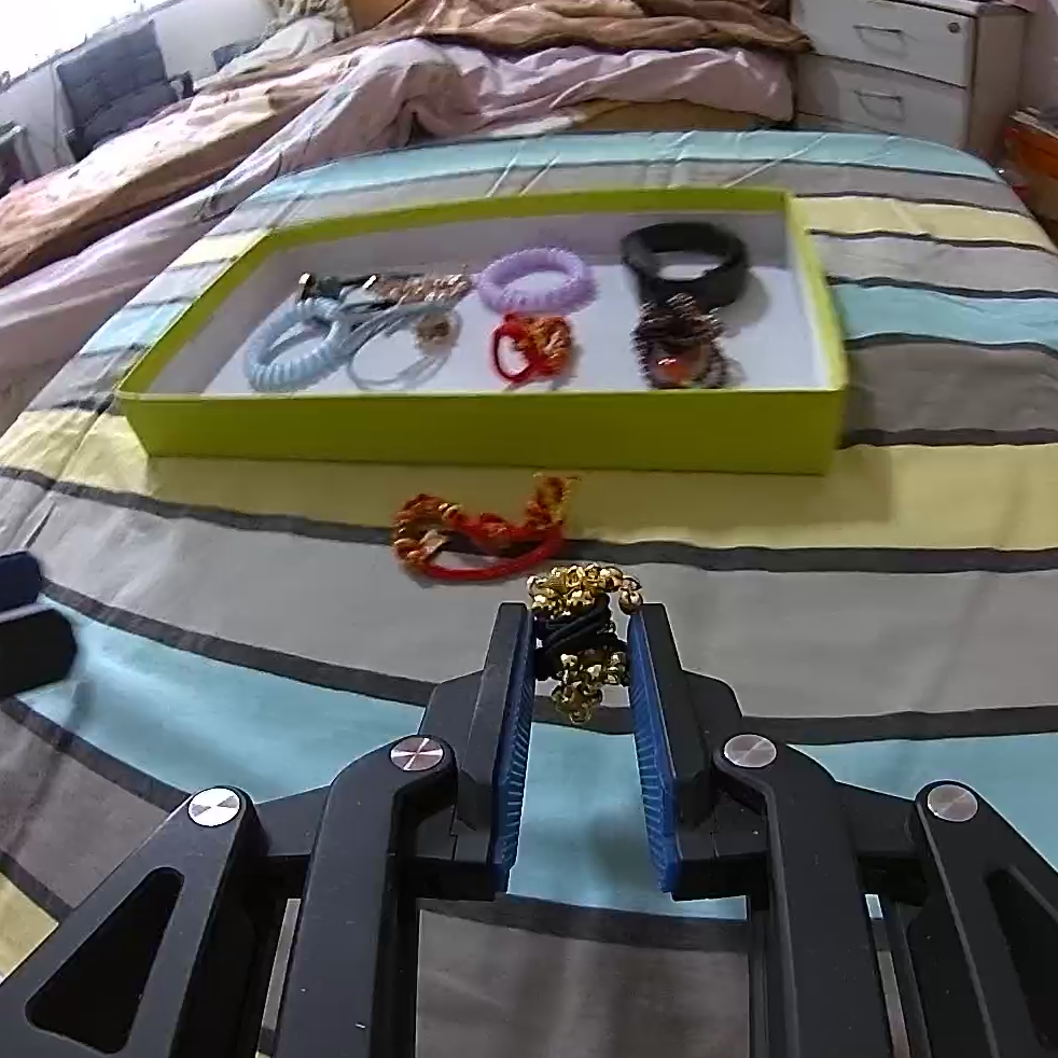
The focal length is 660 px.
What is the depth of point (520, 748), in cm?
8.8
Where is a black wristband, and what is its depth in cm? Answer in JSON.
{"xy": [720, 288], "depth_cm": 25.7}
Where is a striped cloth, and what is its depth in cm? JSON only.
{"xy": [1001, 599], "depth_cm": 15.7}
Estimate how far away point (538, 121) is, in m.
0.934
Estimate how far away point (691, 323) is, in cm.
23.3
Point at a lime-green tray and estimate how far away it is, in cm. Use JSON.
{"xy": [553, 429], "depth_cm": 20.2}
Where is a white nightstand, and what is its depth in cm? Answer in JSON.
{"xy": [893, 64], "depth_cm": 98.1}
